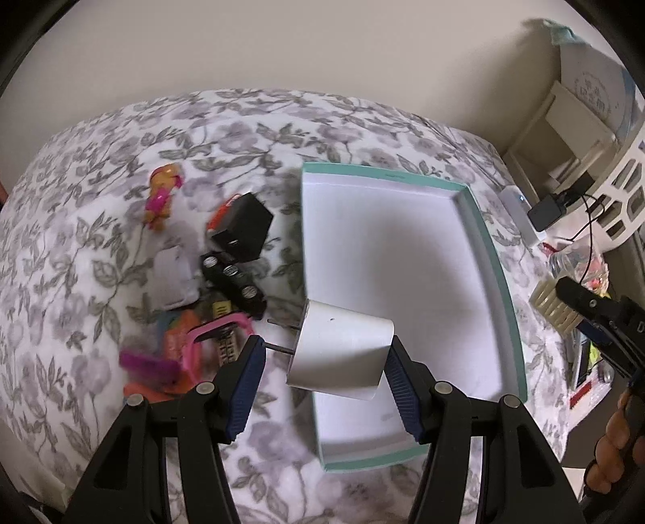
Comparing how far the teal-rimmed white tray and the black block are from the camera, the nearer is the black block.
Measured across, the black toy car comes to 2.7 centimeters.
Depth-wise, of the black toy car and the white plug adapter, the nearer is the white plug adapter.
